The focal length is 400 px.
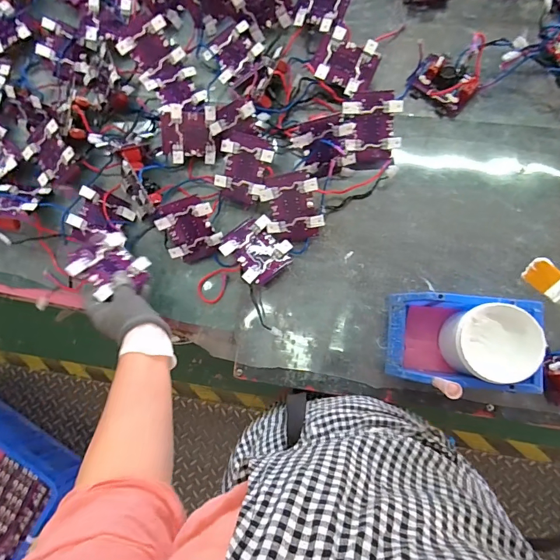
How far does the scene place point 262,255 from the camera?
1.963ft

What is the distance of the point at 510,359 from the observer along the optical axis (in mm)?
480

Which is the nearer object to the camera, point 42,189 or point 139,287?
point 139,287

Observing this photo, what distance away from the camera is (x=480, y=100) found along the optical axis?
0.63 m

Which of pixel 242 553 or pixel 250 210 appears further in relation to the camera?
pixel 250 210

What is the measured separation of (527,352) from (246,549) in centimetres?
42.5

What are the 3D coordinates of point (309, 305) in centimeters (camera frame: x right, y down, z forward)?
(4.5, 4.0, 60.5)

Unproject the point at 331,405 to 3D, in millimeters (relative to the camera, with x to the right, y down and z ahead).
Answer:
(61, 150, 476)

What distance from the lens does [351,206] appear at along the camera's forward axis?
62.0 centimetres

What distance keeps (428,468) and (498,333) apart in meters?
0.23

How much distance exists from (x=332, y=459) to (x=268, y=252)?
36.2 cm

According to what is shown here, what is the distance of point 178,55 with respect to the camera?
660 millimetres

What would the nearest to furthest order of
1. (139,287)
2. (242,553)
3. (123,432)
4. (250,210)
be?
(242,553)
(123,432)
(139,287)
(250,210)

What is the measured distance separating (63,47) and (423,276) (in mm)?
718

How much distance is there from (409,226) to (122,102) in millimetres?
521

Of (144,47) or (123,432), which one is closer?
(123,432)

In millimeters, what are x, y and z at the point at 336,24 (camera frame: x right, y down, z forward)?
(89, -401, 622)

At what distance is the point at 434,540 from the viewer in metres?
0.24

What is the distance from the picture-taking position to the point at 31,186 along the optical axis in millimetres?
676

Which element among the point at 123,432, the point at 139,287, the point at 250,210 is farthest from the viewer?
the point at 250,210

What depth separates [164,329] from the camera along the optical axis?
20.60 inches

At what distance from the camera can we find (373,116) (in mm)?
591

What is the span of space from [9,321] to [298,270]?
1328mm
